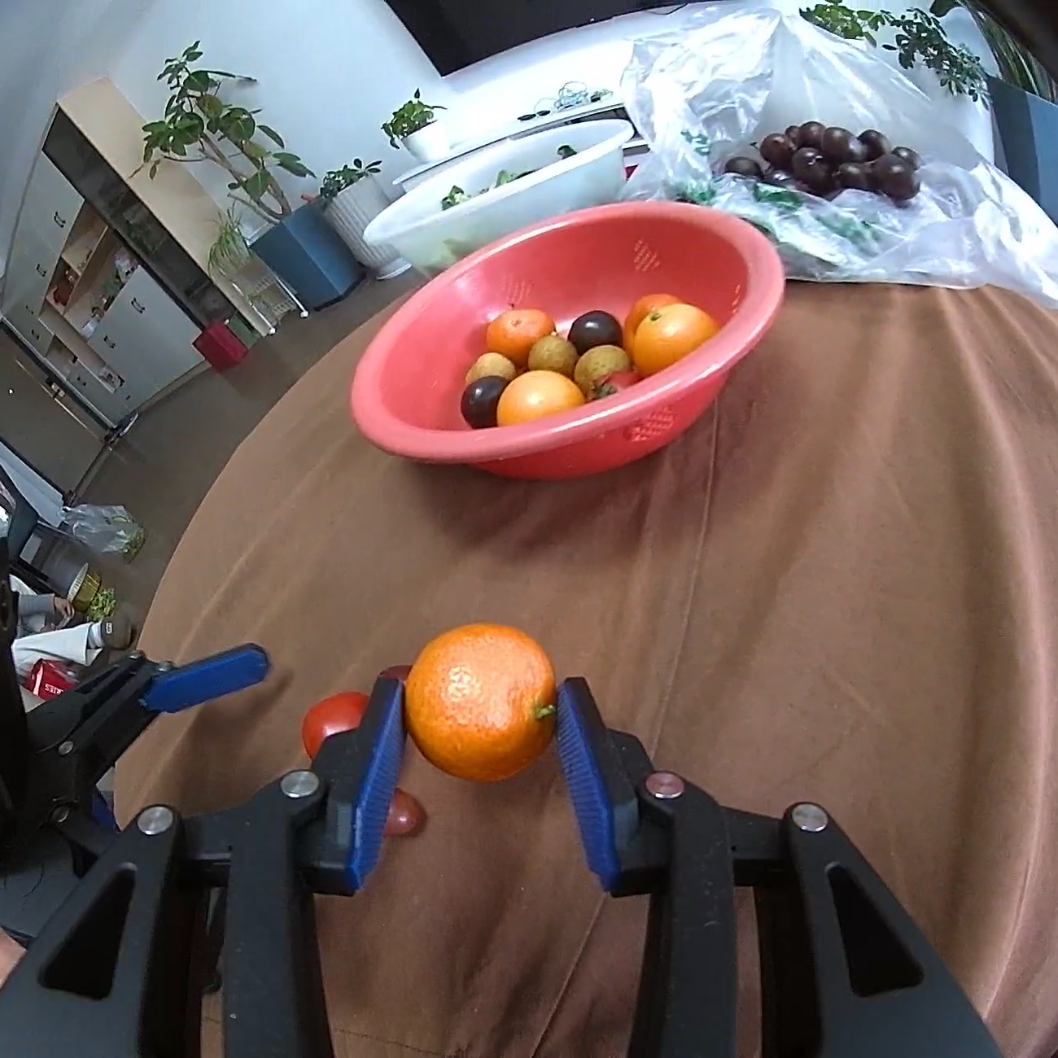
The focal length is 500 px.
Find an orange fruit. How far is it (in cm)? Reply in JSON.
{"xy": [479, 688], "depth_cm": 10.8}
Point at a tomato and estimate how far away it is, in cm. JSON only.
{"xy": [339, 710], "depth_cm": 15.7}
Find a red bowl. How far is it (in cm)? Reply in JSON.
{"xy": [579, 262], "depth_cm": 23.8}
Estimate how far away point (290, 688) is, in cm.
21.2
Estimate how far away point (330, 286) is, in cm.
211.2
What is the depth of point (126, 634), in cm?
138.2
